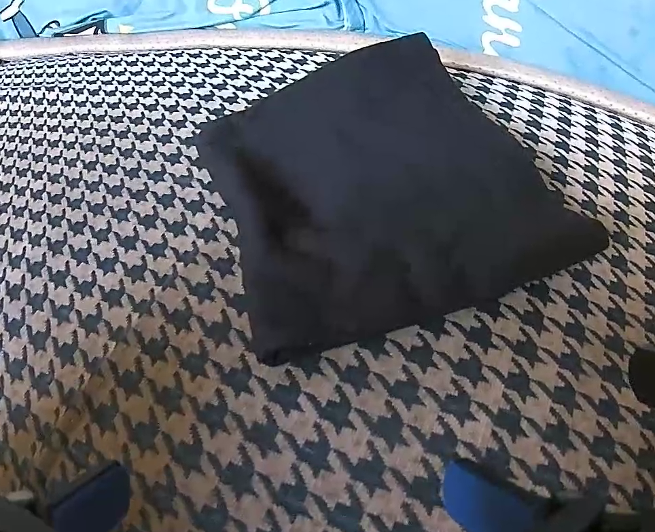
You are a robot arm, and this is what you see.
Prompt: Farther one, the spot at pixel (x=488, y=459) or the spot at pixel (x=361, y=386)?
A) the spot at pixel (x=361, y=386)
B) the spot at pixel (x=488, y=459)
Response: A) the spot at pixel (x=361, y=386)

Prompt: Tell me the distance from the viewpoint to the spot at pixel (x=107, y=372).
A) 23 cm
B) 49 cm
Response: A) 23 cm

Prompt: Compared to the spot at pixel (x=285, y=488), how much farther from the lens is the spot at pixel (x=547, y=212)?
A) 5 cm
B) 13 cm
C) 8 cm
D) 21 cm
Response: C) 8 cm

